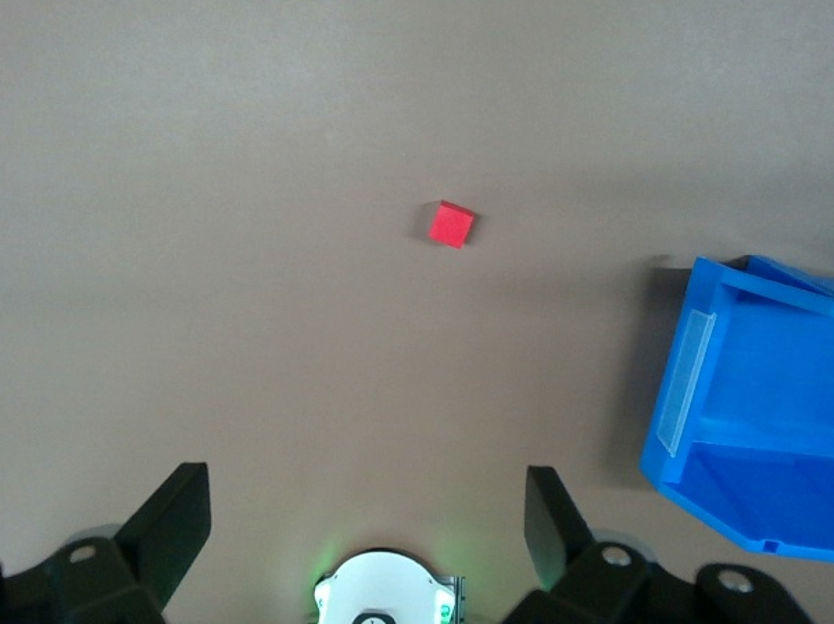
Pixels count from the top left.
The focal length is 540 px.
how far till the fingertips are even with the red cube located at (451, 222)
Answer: The red cube located at (451, 222) is 0.384m ahead.
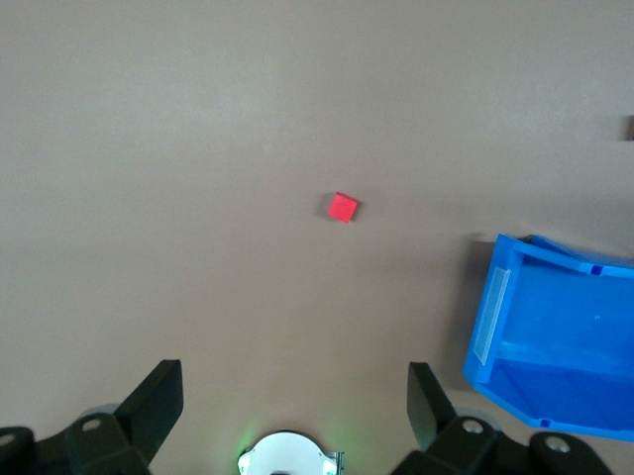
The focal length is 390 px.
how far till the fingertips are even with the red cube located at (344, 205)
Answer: The red cube located at (344, 205) is 0.439m ahead.
